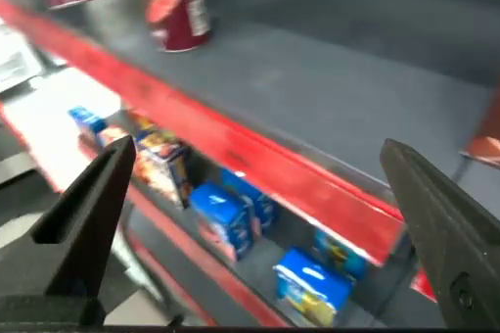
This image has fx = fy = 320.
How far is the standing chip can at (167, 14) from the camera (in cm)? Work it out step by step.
Physical size ~ 6.2 cm
Edge pixels: (146, 20), (204, 4)
Size in the image = sqrt((204 - 146)**2 + (20 - 4)**2) = 60 px
Distance from the camera = focal length * physical size / size in the image = 320 * 6.2 / 60 = 33.1 cm
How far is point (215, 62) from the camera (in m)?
0.317
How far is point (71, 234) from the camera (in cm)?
7.8
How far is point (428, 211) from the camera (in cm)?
9.2
